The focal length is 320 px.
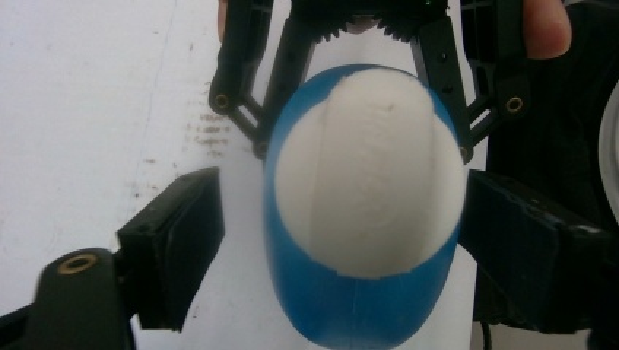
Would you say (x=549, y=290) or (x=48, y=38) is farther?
(x=48, y=38)

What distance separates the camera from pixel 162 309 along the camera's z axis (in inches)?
2.87

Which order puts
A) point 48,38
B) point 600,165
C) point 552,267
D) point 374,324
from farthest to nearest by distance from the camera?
point 600,165 > point 48,38 > point 374,324 > point 552,267

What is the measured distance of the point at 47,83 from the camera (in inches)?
11.67

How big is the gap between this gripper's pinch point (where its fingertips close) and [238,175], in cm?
17.8

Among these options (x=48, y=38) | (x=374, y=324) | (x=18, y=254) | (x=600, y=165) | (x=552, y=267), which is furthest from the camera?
(x=600, y=165)

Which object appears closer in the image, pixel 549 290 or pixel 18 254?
pixel 549 290

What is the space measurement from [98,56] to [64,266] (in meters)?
0.307

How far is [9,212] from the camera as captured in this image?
0.279 metres

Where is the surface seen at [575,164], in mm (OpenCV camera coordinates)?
(296, -13, 350)

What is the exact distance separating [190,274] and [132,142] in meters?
0.244

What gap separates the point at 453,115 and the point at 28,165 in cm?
35.2

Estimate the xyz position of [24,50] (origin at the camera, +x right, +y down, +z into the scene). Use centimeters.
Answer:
(-27.4, -12.0, 30.2)

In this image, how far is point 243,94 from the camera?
11.5 centimetres

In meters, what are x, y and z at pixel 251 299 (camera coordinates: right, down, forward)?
(-0.048, 0.102, 0.260)

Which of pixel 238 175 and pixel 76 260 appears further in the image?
pixel 238 175

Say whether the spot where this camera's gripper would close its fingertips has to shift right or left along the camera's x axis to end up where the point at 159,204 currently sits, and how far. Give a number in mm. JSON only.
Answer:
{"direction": "left", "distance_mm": 48}

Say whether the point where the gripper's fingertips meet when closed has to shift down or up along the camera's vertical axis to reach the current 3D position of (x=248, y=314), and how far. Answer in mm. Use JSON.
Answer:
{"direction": "down", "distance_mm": 106}

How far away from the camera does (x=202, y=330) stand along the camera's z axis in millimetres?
258

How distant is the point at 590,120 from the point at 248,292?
410 millimetres

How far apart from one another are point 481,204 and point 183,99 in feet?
0.886

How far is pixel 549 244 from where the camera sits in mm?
65

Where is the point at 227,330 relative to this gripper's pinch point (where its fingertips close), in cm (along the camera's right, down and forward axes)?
(-7.7, 11.9, 14.4)

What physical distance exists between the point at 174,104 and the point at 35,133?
13.2cm

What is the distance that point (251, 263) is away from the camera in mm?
265

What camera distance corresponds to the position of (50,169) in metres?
0.284

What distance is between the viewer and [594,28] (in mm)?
358
